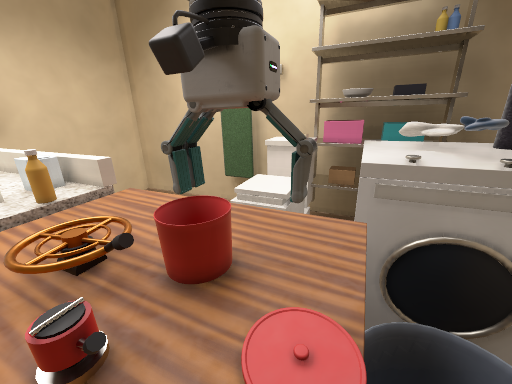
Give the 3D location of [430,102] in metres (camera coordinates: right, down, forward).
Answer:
(1.270, -0.652, 1.723)

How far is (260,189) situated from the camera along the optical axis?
144.0 centimetres

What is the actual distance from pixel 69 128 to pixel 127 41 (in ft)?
4.181

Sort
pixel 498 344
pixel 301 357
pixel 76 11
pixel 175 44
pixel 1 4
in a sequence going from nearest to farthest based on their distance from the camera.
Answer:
pixel 175 44 → pixel 301 357 → pixel 498 344 → pixel 1 4 → pixel 76 11

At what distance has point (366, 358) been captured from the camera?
0.851 meters

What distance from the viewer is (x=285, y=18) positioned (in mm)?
2089

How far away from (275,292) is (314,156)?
1.701 meters

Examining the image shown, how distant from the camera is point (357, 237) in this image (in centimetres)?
59.1

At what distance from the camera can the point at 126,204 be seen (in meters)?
0.850

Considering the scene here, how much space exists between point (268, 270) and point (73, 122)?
2965 millimetres

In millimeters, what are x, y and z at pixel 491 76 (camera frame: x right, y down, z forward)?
(1664, -816, 1672)

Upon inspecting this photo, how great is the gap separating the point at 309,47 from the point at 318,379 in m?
2.374

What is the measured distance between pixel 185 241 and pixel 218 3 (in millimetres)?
339

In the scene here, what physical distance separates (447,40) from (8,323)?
89.30 inches

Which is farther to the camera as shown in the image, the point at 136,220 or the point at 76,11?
the point at 76,11

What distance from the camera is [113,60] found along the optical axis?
9.265 feet

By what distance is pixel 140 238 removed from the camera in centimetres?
61.6

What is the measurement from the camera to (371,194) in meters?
0.958

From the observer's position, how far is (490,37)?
5.303ft

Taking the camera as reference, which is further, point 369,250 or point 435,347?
point 369,250

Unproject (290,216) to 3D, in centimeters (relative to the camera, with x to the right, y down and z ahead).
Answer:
(10.5, 7.4, 71.7)

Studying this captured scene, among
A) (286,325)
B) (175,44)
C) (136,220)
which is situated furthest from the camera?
(136,220)

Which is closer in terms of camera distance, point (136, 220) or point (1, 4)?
point (136, 220)
